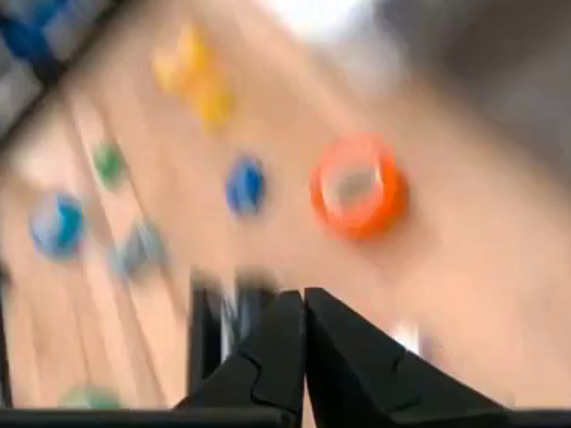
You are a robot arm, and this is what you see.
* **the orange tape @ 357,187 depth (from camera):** 34.2 cm
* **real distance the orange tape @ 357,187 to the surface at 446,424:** 30.3 cm
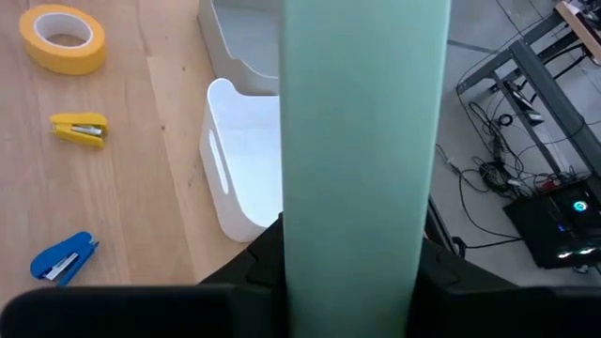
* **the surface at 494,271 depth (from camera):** 179.4 cm
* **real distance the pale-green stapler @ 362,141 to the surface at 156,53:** 35.6 cm
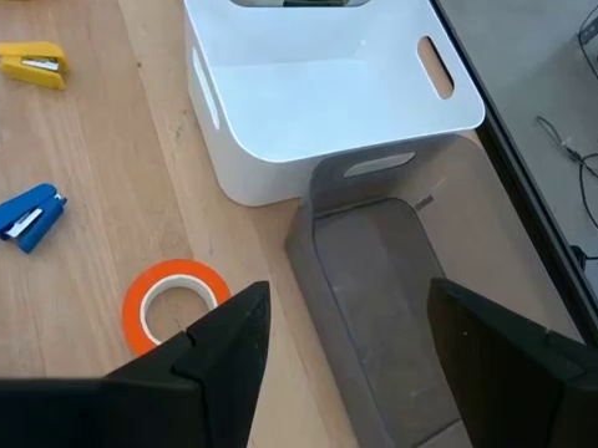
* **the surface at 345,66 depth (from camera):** 37.1 cm
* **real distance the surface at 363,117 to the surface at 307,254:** 16.3 cm
